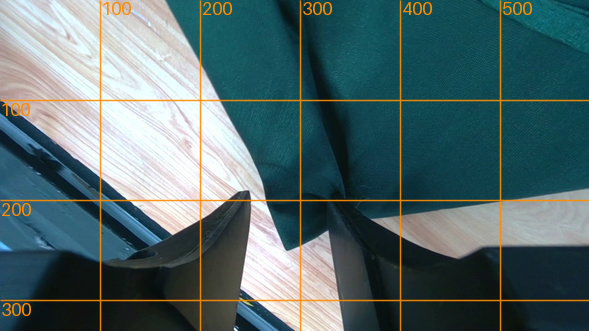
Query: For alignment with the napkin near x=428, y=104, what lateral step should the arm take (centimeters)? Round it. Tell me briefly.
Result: Looks like 6 cm right.
